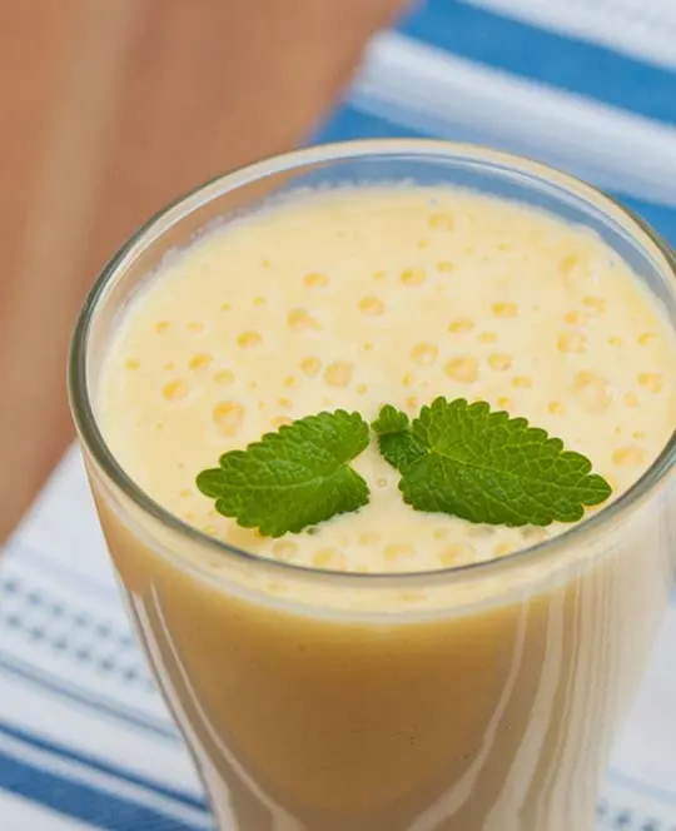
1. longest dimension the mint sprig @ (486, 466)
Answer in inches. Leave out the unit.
1.3
